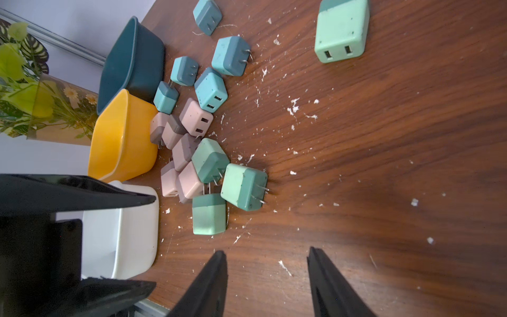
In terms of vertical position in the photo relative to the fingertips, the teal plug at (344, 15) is further up.
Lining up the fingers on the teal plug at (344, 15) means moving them 7 cm right and 12 cm up.
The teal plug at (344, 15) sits 16 cm from the camera.
